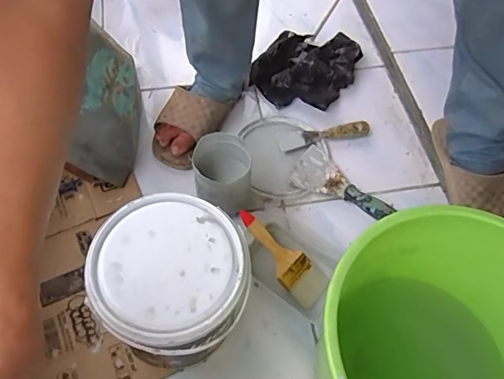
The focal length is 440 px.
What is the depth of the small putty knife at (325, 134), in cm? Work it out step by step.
Opposite edges: (280, 145), (369, 125)
Physical size across the line of sight ~ 17.2 cm
Size in pixels = sqrt((369 - 280)**2 + (145 - 125)**2) = 91 px
Distance = focal length * physical size / size in pixels = 440 * 17.2 / 91 = 83.2 cm
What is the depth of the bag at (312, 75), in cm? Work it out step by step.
Opposite edges: (250, 70), (355, 70)
Physical size across the line of sight ~ 21.6 cm
Size in pixels = 355 - 250 = 105 px
Distance = focal length * physical size / size in pixels = 440 * 21.6 / 105 = 90.5 cm
